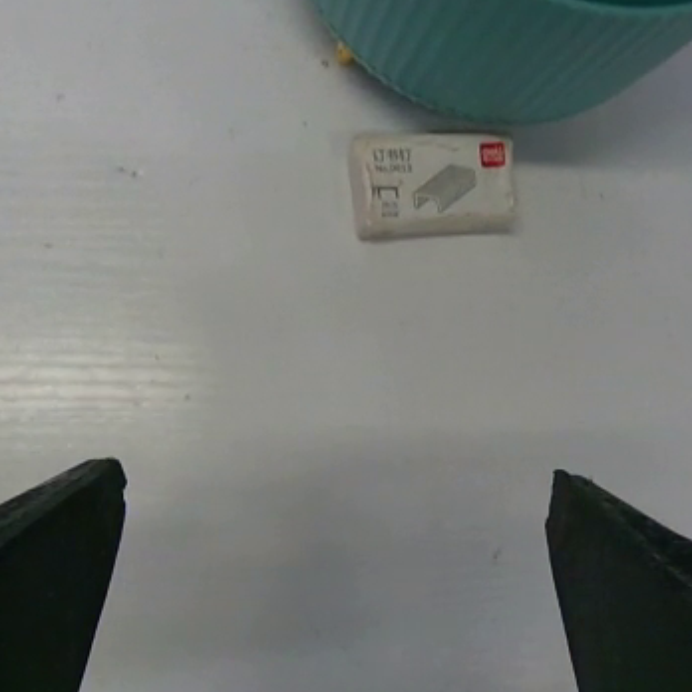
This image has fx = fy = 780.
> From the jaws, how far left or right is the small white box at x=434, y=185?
right 0.03 m
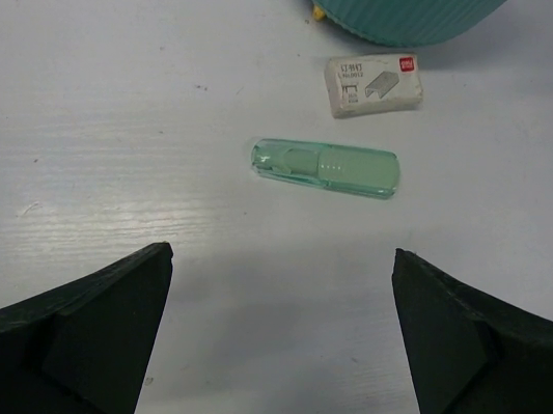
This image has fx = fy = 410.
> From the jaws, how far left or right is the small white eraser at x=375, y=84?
right 0.05 m
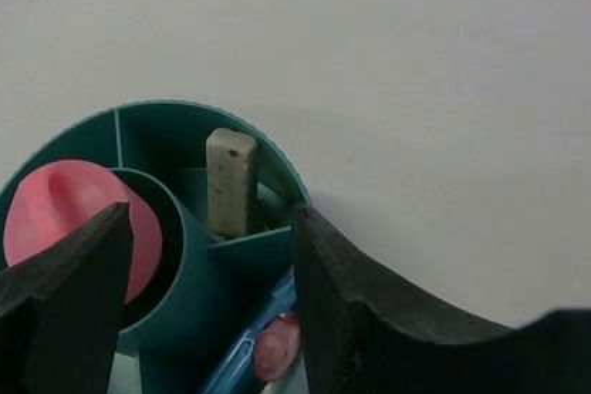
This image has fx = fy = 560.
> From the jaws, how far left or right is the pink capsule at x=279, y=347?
right 0.02 m
